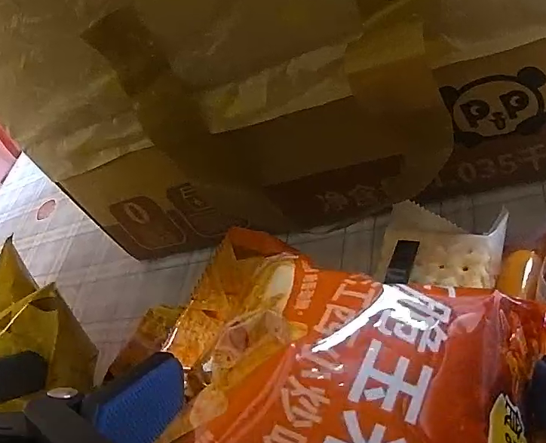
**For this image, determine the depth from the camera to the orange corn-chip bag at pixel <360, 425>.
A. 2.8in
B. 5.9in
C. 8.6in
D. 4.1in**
D.

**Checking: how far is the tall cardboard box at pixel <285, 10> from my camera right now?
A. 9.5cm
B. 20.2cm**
B.

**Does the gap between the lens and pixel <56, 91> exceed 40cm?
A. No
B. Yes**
A.

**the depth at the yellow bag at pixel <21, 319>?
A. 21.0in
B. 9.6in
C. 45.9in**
B.

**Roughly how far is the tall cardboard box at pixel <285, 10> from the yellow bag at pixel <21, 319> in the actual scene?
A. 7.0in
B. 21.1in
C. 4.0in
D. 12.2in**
A.

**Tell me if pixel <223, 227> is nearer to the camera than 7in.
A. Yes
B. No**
B.

